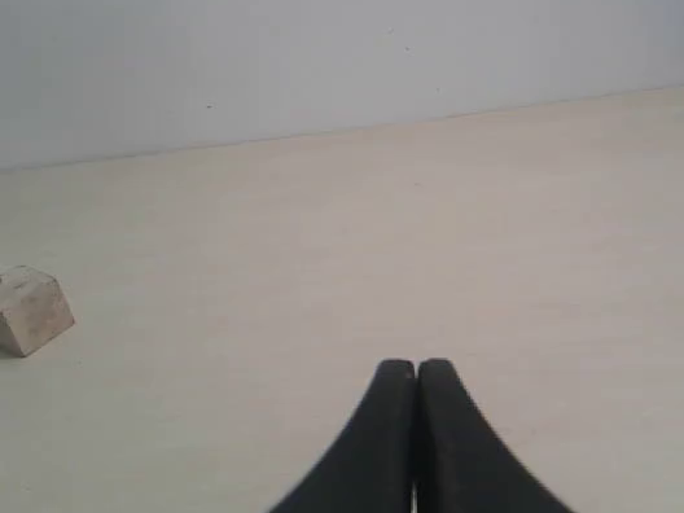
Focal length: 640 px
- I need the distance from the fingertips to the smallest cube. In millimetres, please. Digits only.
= 383
